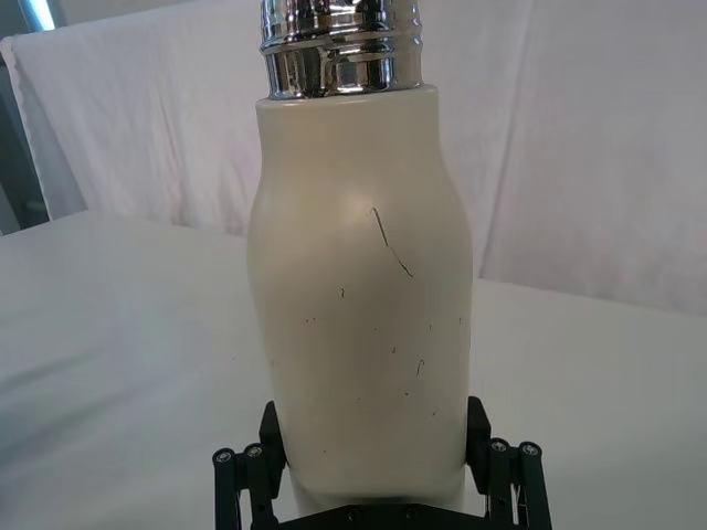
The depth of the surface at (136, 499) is 234 millimeters.
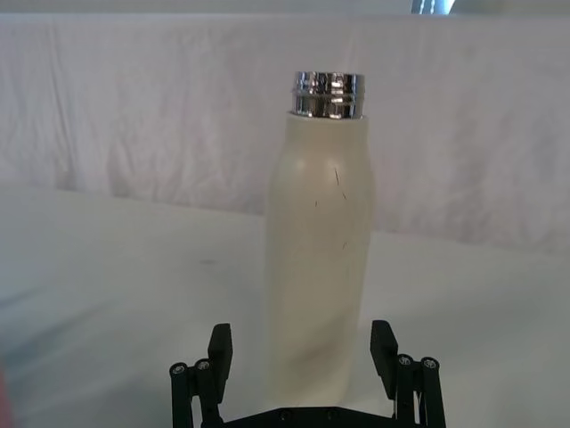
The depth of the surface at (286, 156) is 195 millimeters.
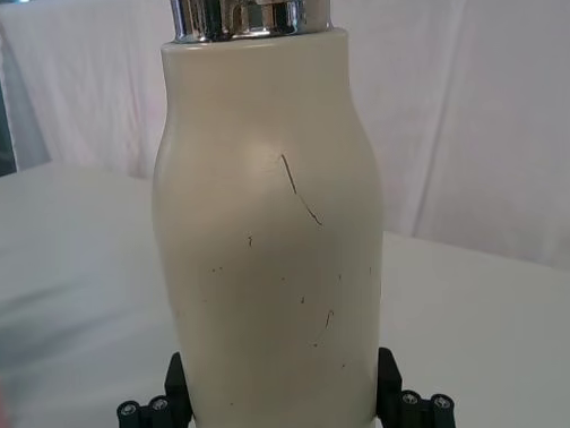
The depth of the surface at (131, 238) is 548 millimeters.
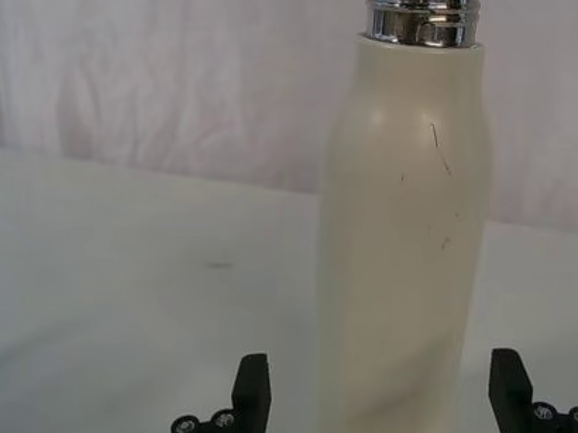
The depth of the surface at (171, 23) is 595 millimeters.
